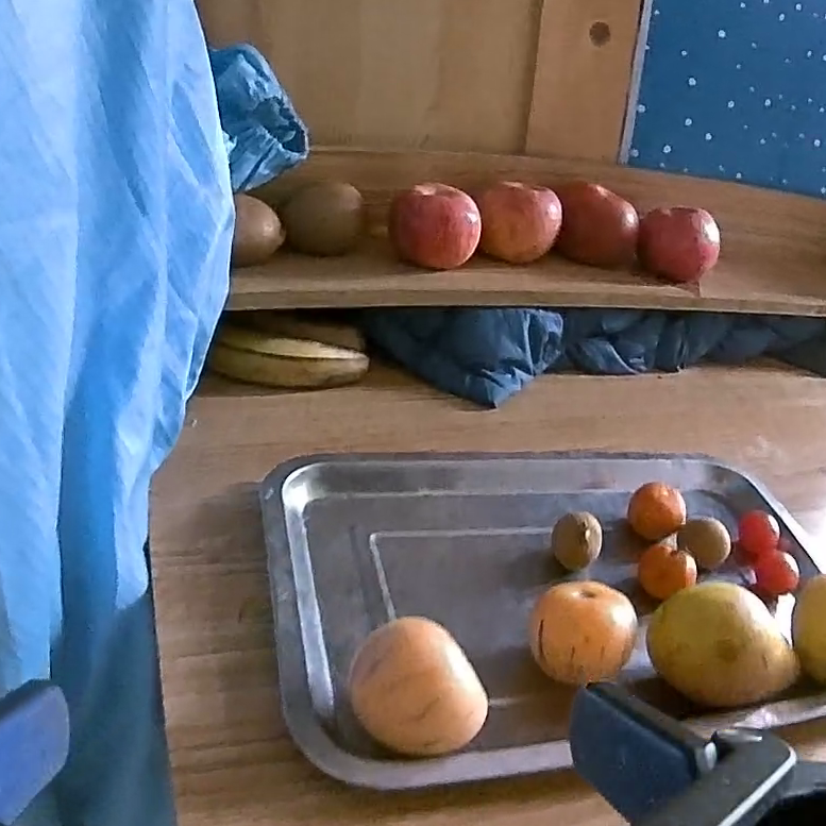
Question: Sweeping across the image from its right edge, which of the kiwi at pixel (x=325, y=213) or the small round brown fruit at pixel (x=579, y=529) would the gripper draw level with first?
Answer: The small round brown fruit.

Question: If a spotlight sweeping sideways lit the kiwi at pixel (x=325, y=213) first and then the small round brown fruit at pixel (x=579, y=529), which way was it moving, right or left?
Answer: Right.

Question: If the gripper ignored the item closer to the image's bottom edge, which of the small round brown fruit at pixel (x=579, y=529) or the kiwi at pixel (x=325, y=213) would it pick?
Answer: The kiwi.

